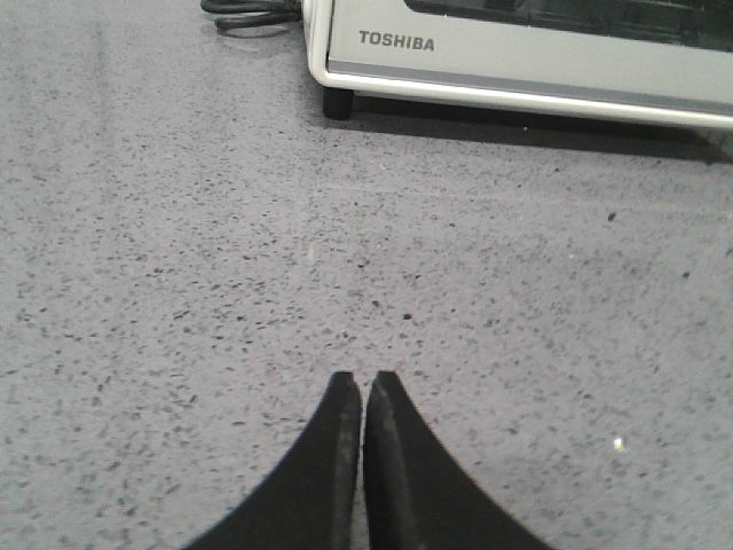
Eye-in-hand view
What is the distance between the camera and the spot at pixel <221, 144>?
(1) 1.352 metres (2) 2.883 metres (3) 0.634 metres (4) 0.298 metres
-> (4) 0.298 metres
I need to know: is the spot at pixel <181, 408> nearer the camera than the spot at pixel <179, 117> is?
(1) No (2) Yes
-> (2) Yes
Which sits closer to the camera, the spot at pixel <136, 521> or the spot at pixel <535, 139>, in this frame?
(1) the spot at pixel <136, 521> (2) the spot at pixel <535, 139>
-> (1) the spot at pixel <136, 521>
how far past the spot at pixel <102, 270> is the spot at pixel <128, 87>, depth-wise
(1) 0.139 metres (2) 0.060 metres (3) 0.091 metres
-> (1) 0.139 metres
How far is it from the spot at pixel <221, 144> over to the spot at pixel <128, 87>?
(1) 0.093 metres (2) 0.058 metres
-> (1) 0.093 metres
